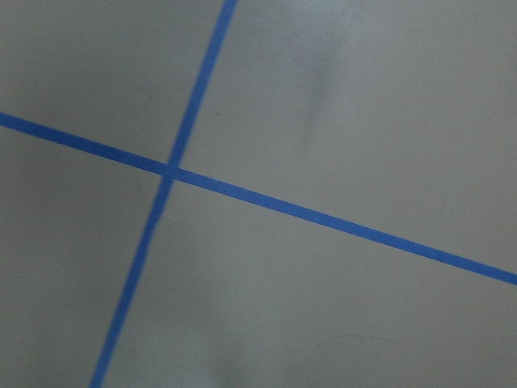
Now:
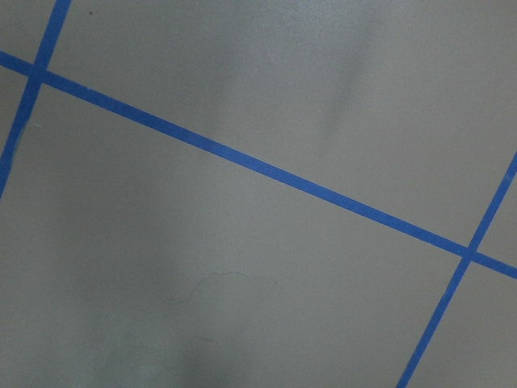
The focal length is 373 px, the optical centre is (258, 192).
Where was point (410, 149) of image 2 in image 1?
[459, 187]
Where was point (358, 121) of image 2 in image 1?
[409, 162]
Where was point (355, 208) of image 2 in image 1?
[408, 246]
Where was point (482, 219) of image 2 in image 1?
out of view
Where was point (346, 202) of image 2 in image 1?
[399, 240]
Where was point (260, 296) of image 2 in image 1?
[318, 334]
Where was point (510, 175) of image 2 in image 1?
out of view
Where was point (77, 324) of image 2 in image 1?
[143, 369]
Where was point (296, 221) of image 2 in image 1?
[352, 260]
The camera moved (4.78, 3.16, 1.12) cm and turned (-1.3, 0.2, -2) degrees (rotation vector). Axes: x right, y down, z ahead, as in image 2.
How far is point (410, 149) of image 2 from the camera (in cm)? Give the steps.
Match in image 1: (459, 187)
Lens distortion: small
With the camera's turn undone = (459, 187) rotated by (1.3, -0.2, 2) degrees = (458, 186)
Shift in x = 458 - 410 = 48 px
Pixels from centre = 458 - 258 = 200 px
Depth = (focal length · move right - pixels from centre · move ahead) / shift = (373 · 4.78 - 200 · 1.12) / 48 = (1782.94 - 224) / 48 = 1558.94 / 48 = 32.5 cm
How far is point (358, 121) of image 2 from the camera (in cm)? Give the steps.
Match in image 1: (409, 162)
Lens distortion: small
With the camera's turn undone = (409, 162) rotated by (1.3, -0.2, 2) degrees = (409, 159)
Shift in x = 409 - 358 = 51 px
Pixels from centre = 409 - 258 = 151 px
Depth = (focal length · move right - pixels from centre · move ahead) / shift = (373 · 4.78 - 151 · 1.12) / 51 = (1782.94 - 169.12) / 51 = 1613.82 / 51 = 31.6 cm
